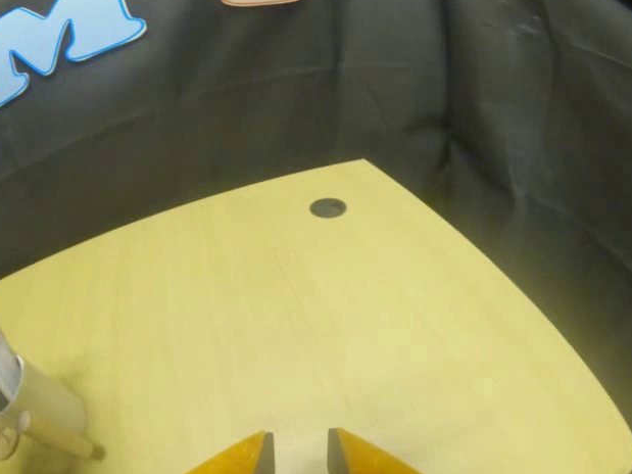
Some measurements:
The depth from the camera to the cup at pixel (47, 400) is 19 cm.
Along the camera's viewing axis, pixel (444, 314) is 33 cm out.
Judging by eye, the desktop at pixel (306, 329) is 33 cm from the camera.
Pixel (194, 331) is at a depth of 34 cm.
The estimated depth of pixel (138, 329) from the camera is 34 cm.
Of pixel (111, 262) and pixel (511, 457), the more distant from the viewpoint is pixel (111, 262).
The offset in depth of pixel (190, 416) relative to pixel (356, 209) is -27 cm.
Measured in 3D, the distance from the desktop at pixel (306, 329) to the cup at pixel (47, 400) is 28 cm.
